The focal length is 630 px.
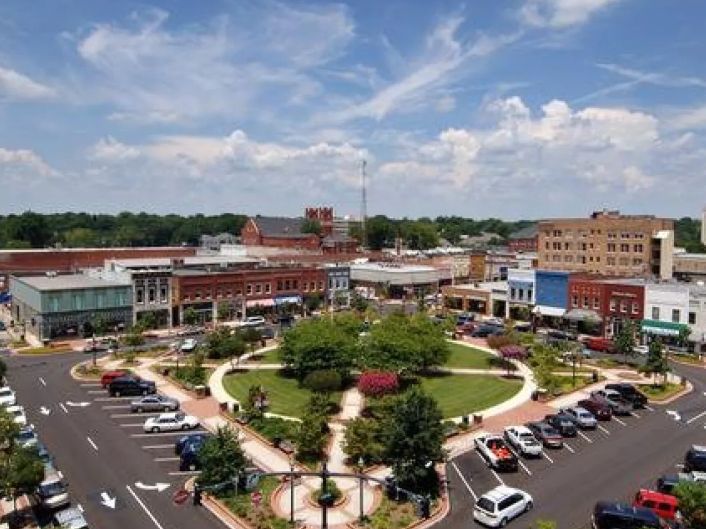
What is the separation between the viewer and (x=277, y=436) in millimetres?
40920

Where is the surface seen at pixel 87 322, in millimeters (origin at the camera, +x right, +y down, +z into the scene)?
(-33158, 7294, 81690)

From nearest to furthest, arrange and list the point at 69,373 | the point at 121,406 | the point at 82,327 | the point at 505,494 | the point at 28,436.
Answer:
the point at 505,494 → the point at 28,436 → the point at 121,406 → the point at 69,373 → the point at 82,327

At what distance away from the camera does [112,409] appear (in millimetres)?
50574

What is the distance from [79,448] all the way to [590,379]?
138 ft

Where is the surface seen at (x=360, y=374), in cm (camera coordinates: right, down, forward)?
(77, 1007, 5737)

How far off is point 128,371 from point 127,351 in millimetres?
12033

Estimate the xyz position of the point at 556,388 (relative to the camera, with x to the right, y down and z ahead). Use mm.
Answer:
(17574, 10734, 53004)

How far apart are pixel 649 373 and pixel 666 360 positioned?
222 centimetres

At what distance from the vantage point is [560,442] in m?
41.0

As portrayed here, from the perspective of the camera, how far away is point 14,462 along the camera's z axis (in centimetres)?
3159

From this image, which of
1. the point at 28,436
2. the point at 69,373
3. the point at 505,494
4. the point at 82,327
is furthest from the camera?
the point at 82,327

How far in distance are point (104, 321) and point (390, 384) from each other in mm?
45713

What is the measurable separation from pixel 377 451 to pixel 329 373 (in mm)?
17319

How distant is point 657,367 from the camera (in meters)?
52.7

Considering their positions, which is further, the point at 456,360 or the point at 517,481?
the point at 456,360

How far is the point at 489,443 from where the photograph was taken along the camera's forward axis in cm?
3923

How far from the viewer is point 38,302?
3114 inches

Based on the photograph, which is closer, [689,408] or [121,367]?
[689,408]

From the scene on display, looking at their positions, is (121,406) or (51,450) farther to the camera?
(121,406)

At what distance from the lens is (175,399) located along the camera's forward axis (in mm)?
51529

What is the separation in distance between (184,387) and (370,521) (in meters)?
29.9

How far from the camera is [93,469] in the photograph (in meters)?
38.3
